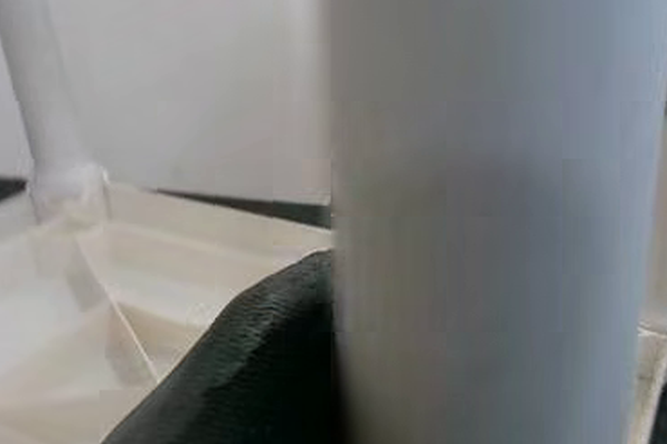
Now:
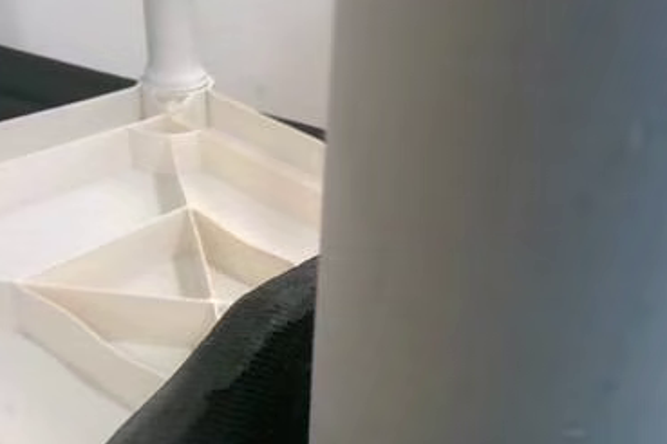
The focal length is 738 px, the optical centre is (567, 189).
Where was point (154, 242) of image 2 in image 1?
[81, 343]
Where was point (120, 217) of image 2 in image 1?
[38, 319]
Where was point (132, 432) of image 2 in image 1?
on the gripper
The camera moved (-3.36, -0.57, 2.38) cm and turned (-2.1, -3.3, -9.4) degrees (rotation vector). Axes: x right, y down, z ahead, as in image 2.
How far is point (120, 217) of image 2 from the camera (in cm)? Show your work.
Same point in image 1: (38, 319)
Lens distortion: small
Without the rotation = (38, 319) rotated by (2.1, 3.3, 9.4) degrees = (90, 206)
Disparity in x = 90 - 120 = -30 px
Pixels from centre = 90 - 567 = -477 px
Depth = (focal length * move right - pixels from centre * move ahead) / disparity = (738 * (-3.36) - (-477) * 2.38) / (-30) = (-2479.68 - (-1135.26)) / (-30) = -1344.42 / (-30) = 44.8 cm
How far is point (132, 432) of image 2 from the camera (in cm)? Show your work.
Same point in image 1: it moves with the camera, so can't triangulate
Estimated depth ≈ 6.0 cm
